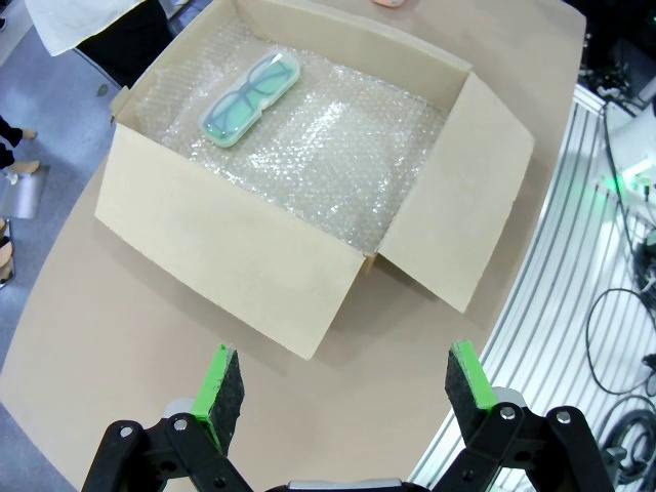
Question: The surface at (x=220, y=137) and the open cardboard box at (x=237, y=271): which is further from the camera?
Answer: The surface at (x=220, y=137).

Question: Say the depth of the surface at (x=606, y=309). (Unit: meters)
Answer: 0.547 meters.

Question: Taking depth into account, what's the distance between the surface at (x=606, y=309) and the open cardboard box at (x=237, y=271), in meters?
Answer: 0.639 meters.

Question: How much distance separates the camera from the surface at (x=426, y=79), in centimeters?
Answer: 43.0 centimeters.

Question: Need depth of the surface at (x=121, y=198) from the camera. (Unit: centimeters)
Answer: 40.8 centimeters.

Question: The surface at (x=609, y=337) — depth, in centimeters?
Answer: 53.4 centimeters.

